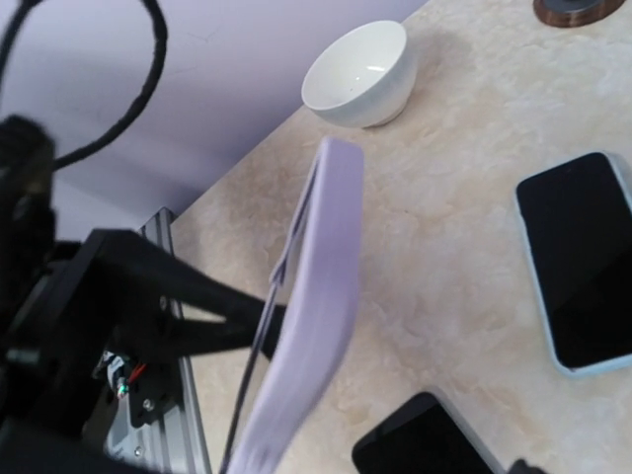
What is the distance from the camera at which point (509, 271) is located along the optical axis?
331 millimetres

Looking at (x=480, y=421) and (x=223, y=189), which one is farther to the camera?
(x=223, y=189)

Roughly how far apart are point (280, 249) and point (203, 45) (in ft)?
0.901

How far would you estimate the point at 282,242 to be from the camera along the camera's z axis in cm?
49.6

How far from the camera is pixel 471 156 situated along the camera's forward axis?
0.405 m

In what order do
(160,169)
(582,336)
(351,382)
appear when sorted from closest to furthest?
(582,336), (351,382), (160,169)

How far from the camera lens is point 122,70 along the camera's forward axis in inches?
22.26

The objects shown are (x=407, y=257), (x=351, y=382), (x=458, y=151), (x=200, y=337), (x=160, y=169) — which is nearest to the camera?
(x=200, y=337)

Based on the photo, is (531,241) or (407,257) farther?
(407,257)

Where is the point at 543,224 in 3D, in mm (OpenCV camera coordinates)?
(156, -8, 320)

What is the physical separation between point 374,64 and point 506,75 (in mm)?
138

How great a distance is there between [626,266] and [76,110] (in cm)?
59.5

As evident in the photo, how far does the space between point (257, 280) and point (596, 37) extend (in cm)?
38.5

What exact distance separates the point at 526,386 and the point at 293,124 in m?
0.420

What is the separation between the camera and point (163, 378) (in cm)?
48.0

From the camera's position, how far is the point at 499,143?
394 mm

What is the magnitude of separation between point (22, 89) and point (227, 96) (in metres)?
0.254

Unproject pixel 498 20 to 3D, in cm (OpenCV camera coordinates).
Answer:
(19.3, -22.4, 47.7)

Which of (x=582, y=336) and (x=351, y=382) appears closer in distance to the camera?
(x=582, y=336)

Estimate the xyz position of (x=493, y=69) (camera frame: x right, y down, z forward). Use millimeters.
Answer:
(171, -157, 444)

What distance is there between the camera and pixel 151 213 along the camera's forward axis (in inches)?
27.68

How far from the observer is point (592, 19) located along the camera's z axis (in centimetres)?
39.5

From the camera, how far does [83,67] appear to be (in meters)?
0.548
